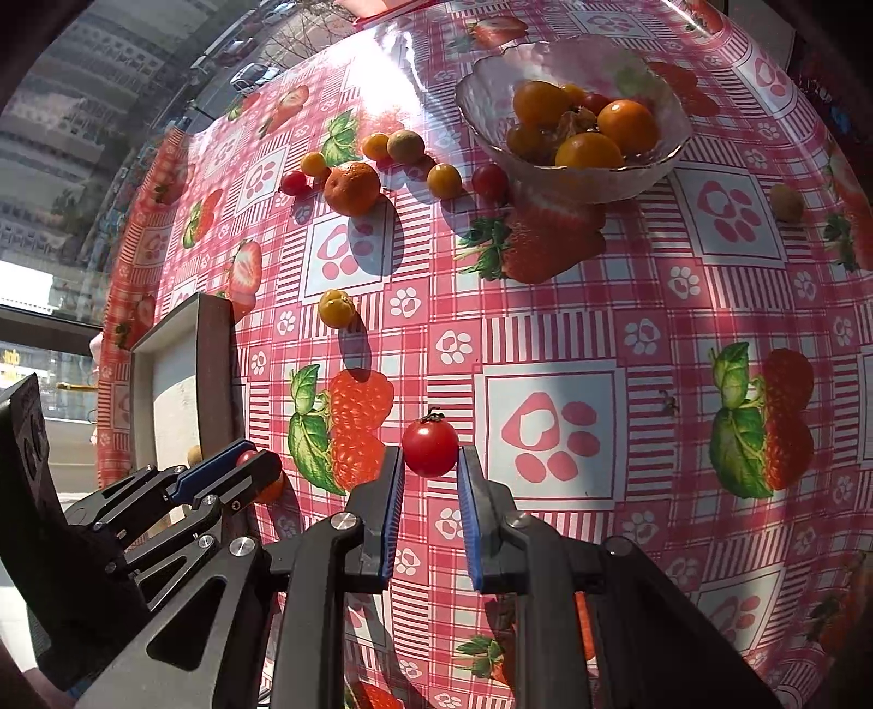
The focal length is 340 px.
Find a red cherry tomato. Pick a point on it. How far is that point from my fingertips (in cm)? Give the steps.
Where the fingertips would meet: at (431, 464), depth ≈ 12.9 cm
Red cherry tomato: at (429, 444), depth ≈ 11.4 cm
Ahead = object depth − fingertip depth = 11.4 − 12.9 = -1.5 cm
Right of the fingertips ≈ -0.1 cm
Down from the fingertips ≈ -1.2 cm
Total distance = √(ahead² + right² + down²) = √((-1.5)² + (-0.1)² + (-1.2)²) = 1.9 cm
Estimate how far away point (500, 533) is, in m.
0.076
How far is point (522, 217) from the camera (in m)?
0.167
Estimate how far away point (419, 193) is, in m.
0.195
